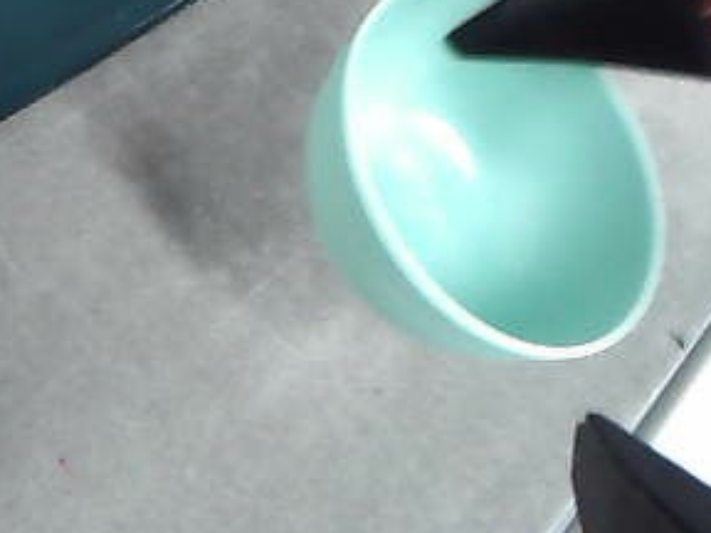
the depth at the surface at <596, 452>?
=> Depth: 11.8 cm.
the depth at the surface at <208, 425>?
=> Depth: 40.5 cm.
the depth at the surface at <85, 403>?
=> Depth: 38.7 cm.
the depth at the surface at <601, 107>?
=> Depth: 39.4 cm.
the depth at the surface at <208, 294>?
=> Depth: 42.1 cm.
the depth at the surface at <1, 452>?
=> Depth: 37.0 cm.
